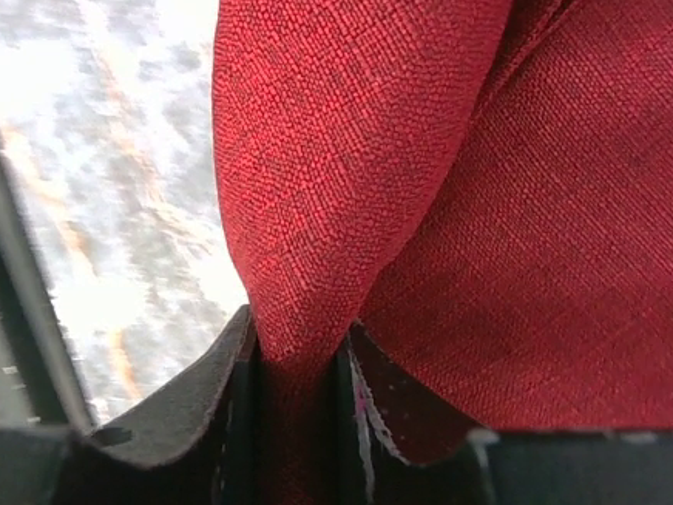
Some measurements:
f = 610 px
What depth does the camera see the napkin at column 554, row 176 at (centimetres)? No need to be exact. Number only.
13
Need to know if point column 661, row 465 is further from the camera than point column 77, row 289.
No
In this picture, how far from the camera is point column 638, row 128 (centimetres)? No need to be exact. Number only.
12
